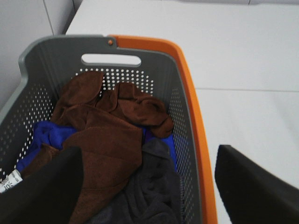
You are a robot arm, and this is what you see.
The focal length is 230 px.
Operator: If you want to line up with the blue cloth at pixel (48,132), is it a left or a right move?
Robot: left
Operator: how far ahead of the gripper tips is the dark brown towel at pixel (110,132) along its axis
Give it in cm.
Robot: 22.4
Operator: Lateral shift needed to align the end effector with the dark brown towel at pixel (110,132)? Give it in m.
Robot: 0.058 to the left
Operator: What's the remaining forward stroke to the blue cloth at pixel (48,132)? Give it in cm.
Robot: 23.5
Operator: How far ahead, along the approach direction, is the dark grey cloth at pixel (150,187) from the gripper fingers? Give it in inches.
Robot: 6.4
